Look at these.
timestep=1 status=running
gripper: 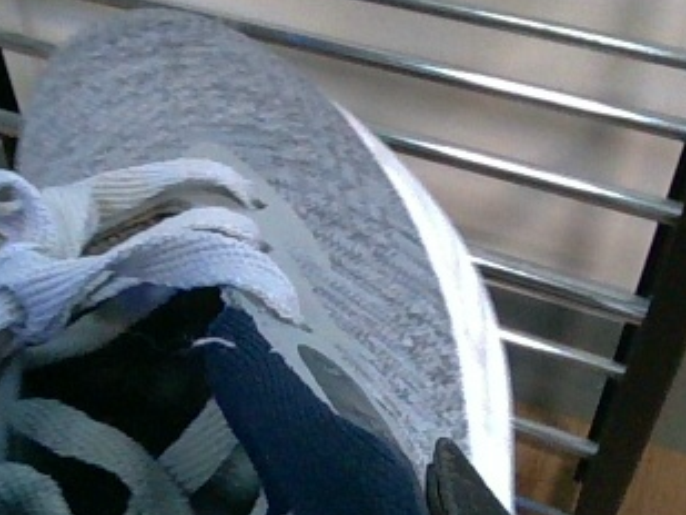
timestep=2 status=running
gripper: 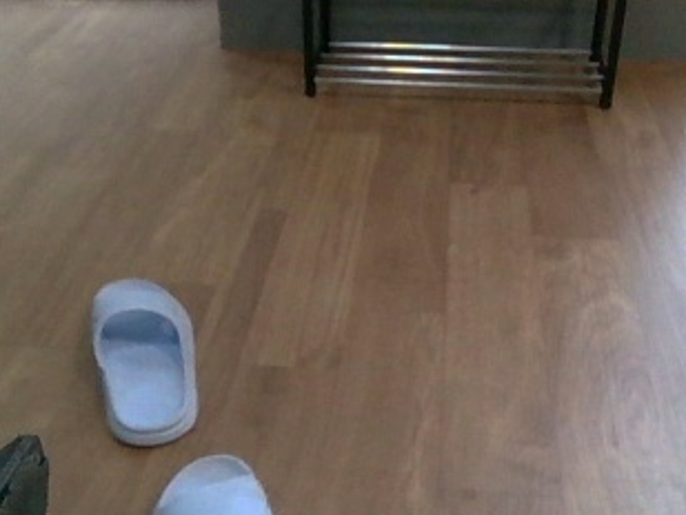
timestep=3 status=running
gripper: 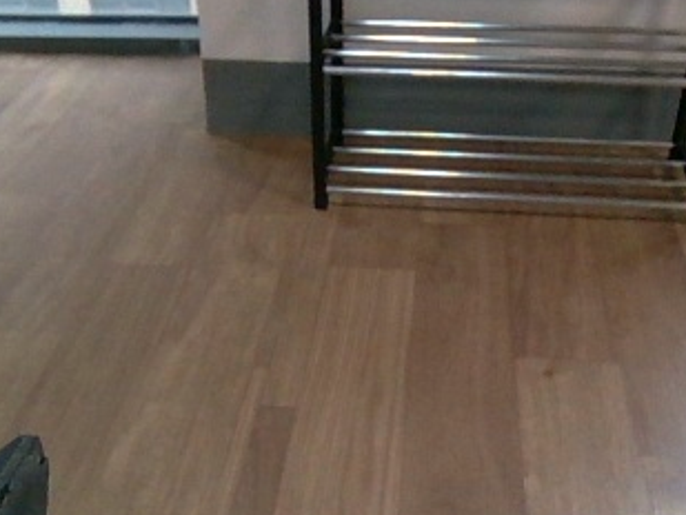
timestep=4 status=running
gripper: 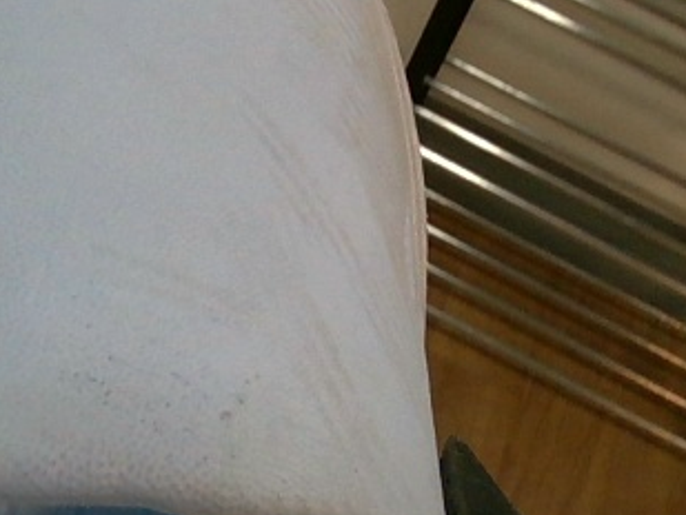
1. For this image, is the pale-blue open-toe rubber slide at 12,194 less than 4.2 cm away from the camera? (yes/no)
No
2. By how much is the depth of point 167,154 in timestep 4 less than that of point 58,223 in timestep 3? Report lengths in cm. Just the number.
107.7
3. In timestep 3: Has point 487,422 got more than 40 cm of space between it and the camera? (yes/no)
Yes
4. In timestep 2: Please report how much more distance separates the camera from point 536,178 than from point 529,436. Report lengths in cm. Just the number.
44.0
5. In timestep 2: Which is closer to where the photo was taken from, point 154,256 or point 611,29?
point 154,256
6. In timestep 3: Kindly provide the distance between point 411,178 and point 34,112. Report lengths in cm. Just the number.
65.1
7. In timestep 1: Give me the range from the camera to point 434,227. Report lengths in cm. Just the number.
16.9
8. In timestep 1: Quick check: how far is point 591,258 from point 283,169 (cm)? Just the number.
43.0
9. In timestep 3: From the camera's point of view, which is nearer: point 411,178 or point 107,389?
point 107,389
